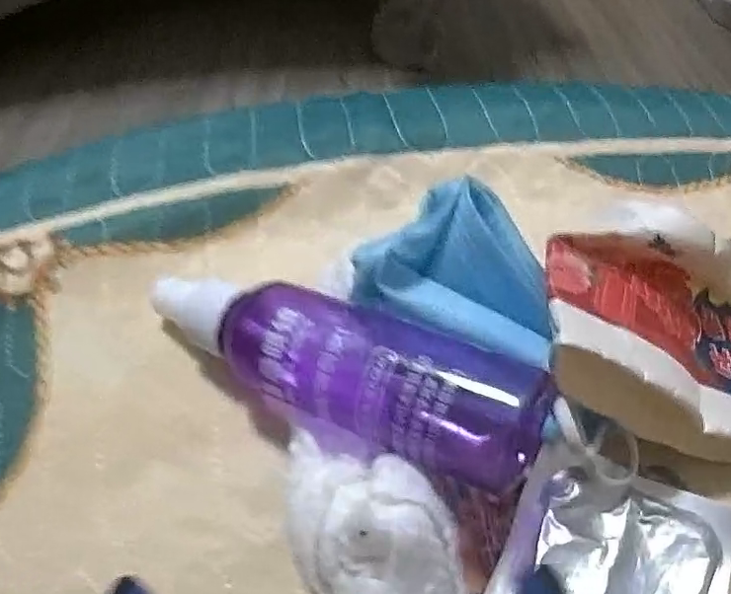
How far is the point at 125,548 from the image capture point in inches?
6.02

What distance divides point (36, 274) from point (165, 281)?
0.184ft

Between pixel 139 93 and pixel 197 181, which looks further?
pixel 139 93

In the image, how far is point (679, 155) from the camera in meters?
0.24

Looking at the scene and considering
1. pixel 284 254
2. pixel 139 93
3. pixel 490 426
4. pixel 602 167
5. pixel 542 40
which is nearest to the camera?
pixel 490 426

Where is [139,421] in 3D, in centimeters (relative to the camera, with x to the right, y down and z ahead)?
(-7.0, 3.7, 17.6)

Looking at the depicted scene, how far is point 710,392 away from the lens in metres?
0.16

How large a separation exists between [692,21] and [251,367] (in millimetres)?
1048

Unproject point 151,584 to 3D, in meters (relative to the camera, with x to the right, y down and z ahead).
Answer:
(-0.060, 0.078, 0.147)

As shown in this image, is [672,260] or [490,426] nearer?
[490,426]

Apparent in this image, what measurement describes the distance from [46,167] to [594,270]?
0.22m

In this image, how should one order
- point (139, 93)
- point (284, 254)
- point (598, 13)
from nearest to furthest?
1. point (284, 254)
2. point (139, 93)
3. point (598, 13)

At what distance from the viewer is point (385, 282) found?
175 mm

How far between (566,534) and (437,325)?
2.64 inches

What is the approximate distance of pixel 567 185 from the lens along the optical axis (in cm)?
22.8

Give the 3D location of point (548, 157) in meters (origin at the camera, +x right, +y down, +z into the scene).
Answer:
(0.073, -0.058, 0.234)

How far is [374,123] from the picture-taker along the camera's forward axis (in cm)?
24.2

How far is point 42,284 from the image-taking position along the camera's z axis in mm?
204

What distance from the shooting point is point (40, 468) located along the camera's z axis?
166mm

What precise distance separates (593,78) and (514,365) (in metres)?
0.69

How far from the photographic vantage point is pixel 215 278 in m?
0.20

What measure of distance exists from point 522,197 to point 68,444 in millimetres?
180
